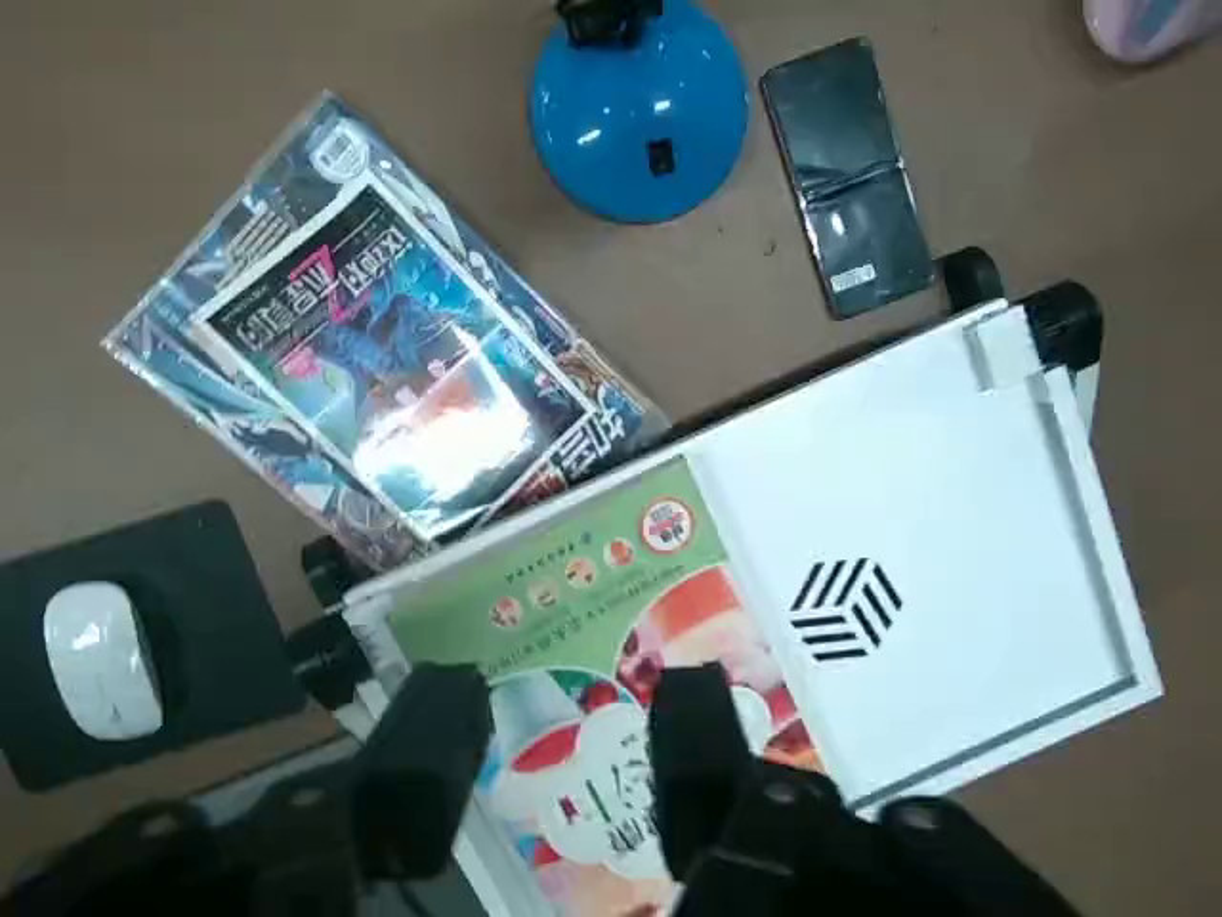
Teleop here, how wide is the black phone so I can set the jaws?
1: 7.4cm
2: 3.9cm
1
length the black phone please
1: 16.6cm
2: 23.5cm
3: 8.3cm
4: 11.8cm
1
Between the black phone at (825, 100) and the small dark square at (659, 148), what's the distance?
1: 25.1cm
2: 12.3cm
2
